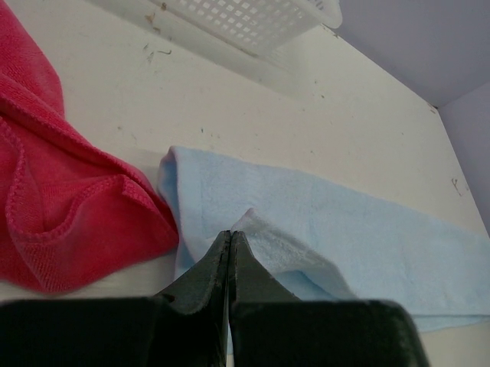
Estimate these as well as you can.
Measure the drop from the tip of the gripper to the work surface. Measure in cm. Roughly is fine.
The fingertips are 9cm off the work surface.

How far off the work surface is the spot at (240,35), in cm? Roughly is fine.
Measured up from the work surface, the spot at (240,35) is at 2cm.

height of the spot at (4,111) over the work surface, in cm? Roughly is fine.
The spot at (4,111) is 4cm above the work surface.

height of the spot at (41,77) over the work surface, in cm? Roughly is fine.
Relative to the work surface, the height of the spot at (41,77) is 2cm.

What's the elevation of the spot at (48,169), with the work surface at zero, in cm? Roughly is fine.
Relative to the work surface, the height of the spot at (48,169) is 2cm.

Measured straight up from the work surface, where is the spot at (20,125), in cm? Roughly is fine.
Measured up from the work surface, the spot at (20,125) is at 3cm.

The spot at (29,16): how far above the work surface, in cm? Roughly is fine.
Relative to the work surface, the height of the spot at (29,16) is 0cm.

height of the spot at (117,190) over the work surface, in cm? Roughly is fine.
The spot at (117,190) is 3cm above the work surface.

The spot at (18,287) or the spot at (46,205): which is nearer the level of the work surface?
Of the spot at (18,287) and the spot at (46,205), the spot at (18,287) is lower.

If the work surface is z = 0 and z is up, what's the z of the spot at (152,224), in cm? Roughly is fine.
Measured up from the work surface, the spot at (152,224) is at 2cm.

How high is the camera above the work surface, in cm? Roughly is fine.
The lens's height over the work surface is 21cm.

